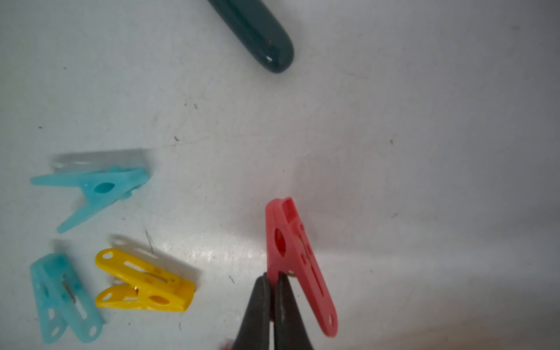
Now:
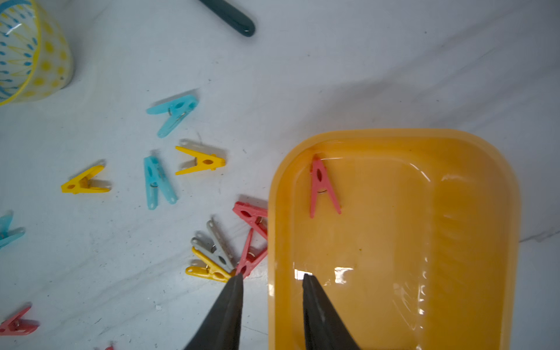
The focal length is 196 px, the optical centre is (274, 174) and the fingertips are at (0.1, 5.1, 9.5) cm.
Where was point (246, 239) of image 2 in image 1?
out of view
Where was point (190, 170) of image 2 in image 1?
[125, 305]
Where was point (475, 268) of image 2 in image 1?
out of view
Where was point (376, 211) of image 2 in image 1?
out of view
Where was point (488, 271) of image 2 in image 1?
out of view
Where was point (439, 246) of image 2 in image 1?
out of view
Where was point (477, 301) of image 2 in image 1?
out of view
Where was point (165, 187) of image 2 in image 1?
[76, 313]
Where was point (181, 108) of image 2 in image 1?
[108, 194]
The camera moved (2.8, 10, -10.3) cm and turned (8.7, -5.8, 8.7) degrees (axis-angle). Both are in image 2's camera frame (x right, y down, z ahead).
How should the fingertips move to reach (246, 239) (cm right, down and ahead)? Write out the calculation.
Same point in image 1: out of view, so can't triangulate
Depth by eye ≈ 21.0 cm
Right of the camera ≈ -2.9 cm
Down from the camera ≈ 6.4 cm
Offset = (right, down, depth) − fingertips = (-2.9, 6.4, 21.0) − (0.1, 5.1, 9.5) = (-3.0, 1.3, 11.5) cm
Between the fingers? no
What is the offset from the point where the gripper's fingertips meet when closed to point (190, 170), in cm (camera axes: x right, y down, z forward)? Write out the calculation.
Same point in image 1: (125, 305)
Lens distortion: small
With the camera's turn undone = (125, 305) rotated by (-8.7, 5.8, -8.7) degrees = (162, 364)
Disparity in y = 364 − 170 = 194 px
Pixels from centre = 364 − 174 = 190 px
Depth = (focal length × move down − pixels from centre × move ahead) / disparity = (196 × 10 − 190 × (-10.3)) / 194 = (1960 − (-1957)) / 194 = 3917 / 194 = 20.2 cm
Right of the camera = (x − centre x) × depth / focal length = (190 − 274) × 20.2 / 196 = -8.7 cm
Down from the camera = (y − centre y) × depth / focal length = (170 − 174) × 20.2 / 196 = -0.4 cm
Offset = (right, down, depth) − fingertips = (-8.7, -0.4, 20.2) − (0.1, 5.1, 9.5) = (-8.8, -5.5, 10.7) cm
Between the fingers? no
